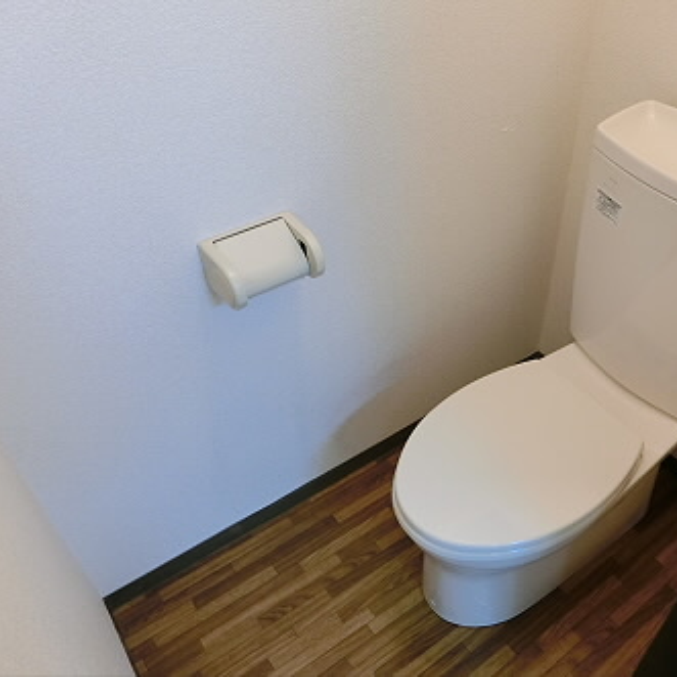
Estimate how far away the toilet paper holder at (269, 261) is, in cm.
107.0
